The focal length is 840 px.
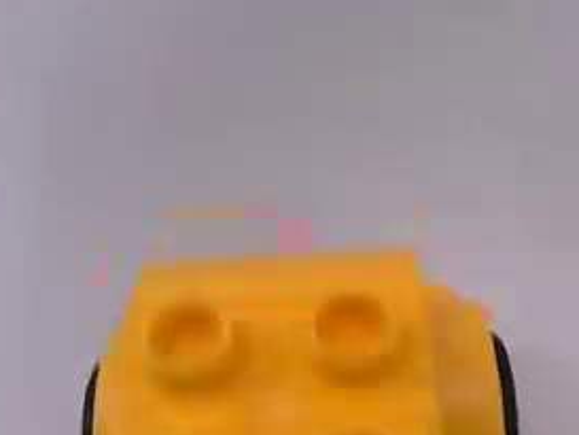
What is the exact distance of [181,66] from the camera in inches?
8.59

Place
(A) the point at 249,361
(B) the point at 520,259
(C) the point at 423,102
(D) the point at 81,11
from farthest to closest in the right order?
(D) the point at 81,11 → (C) the point at 423,102 → (B) the point at 520,259 → (A) the point at 249,361

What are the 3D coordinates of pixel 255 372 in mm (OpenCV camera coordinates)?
(-4, 17, 88)

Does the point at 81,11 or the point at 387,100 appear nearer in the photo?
the point at 387,100

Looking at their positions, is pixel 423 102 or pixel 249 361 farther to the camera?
pixel 423 102

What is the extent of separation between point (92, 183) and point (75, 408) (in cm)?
5.9

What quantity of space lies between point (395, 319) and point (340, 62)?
134 millimetres

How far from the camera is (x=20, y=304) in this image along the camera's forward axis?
16.9cm

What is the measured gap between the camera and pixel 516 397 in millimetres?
142

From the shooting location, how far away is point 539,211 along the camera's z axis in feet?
0.563

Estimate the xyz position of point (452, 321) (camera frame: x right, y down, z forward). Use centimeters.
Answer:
(2.1, 1.3, 10.6)

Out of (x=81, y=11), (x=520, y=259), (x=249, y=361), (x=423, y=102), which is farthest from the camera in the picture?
(x=81, y=11)

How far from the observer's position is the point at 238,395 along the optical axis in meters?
0.087

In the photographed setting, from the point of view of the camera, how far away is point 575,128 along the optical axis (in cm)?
18.8

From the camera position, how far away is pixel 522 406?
14.0 centimetres

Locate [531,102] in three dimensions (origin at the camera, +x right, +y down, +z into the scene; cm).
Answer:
(5.7, -2.7, 19.5)

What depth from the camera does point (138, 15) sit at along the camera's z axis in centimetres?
23.6

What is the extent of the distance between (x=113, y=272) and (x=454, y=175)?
7.5 cm

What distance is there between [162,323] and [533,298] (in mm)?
89

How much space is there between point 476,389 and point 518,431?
1.67 inches

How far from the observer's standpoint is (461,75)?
0.205m

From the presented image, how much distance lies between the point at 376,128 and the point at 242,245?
0.148 ft

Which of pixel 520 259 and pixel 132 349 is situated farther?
pixel 520 259
